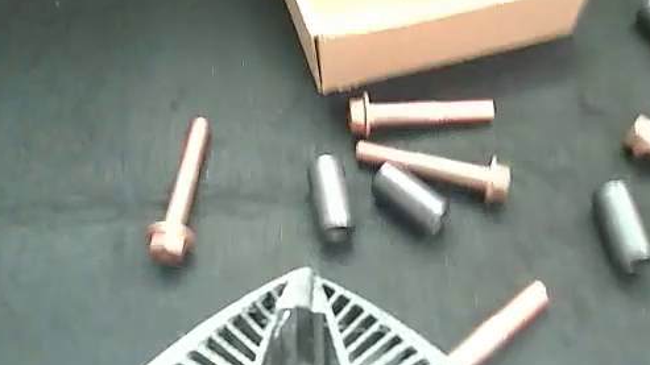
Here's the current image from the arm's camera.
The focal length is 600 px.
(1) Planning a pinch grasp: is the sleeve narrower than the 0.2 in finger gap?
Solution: nope
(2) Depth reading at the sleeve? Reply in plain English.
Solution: Looking through the camera, the sleeve is about 10.3 in away.
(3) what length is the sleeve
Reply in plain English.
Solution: The true length of the sleeve, not its pixel size, is 1.6 in.
